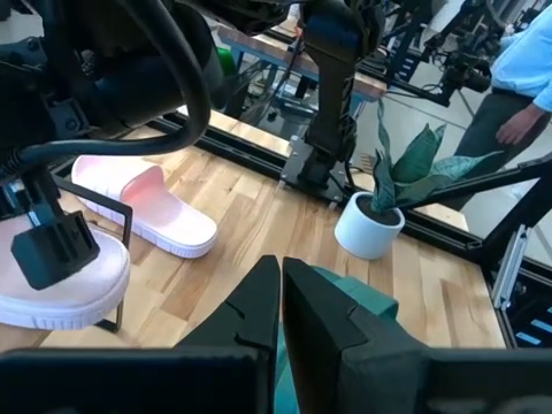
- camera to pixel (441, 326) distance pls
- about 581 mm
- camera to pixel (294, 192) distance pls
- about 742 mm
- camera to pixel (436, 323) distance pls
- about 582 mm
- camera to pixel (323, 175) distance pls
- about 734 mm
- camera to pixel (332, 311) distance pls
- about 71 mm
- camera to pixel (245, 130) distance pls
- about 871 mm
